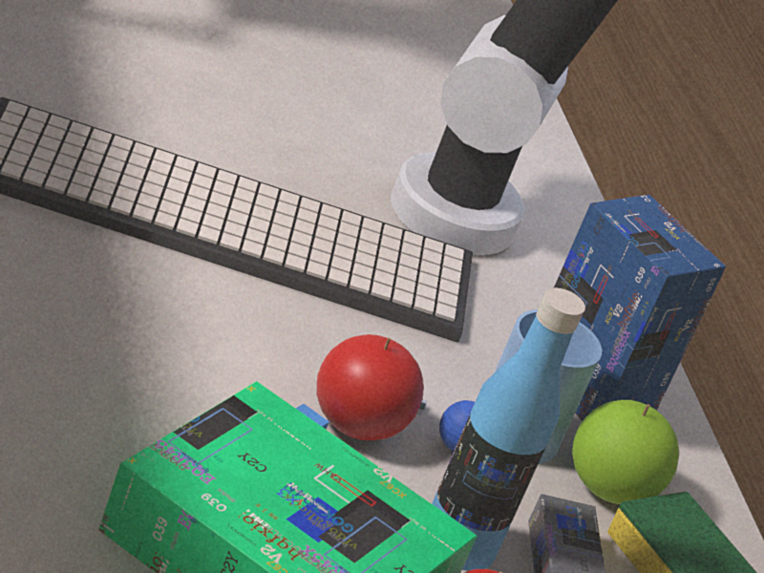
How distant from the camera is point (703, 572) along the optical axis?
179.9cm

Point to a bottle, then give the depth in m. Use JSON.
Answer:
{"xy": [509, 431], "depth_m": 1.693}

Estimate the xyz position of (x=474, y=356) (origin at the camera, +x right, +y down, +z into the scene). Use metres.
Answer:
(0.077, 0.059, 1.997)

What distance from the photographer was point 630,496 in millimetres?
1858

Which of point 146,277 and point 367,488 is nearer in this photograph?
point 367,488

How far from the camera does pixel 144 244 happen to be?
197.9cm

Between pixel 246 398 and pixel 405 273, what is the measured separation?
1.080 feet

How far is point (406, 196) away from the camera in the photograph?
2119mm

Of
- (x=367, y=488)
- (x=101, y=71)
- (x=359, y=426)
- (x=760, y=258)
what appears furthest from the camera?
(x=760, y=258)

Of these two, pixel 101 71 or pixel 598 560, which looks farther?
pixel 101 71

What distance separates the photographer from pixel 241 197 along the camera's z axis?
2.05m

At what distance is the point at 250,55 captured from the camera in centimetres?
229.4

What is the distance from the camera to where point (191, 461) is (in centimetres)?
166.4

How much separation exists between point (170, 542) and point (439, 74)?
864mm

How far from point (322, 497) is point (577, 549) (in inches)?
8.58

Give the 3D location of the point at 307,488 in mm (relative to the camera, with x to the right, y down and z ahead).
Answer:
(-53, 142, 1680)

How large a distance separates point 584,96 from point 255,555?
2.58 metres

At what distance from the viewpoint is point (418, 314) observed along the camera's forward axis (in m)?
2.00
